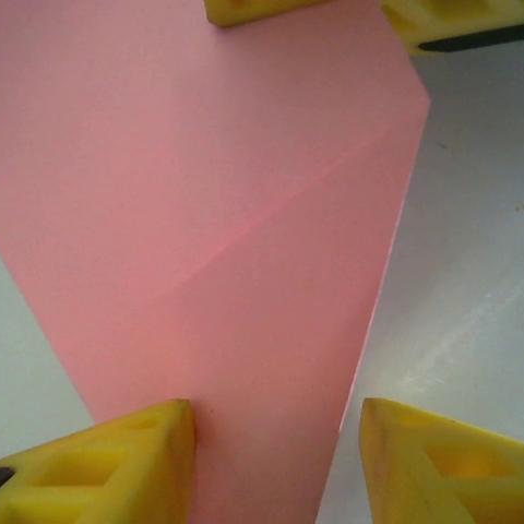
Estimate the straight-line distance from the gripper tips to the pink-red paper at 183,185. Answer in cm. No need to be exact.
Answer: 6 centimetres
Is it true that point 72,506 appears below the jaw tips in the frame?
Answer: yes
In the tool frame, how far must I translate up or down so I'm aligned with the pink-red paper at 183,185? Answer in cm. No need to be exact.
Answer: up 4 centimetres
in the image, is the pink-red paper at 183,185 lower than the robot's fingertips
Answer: no
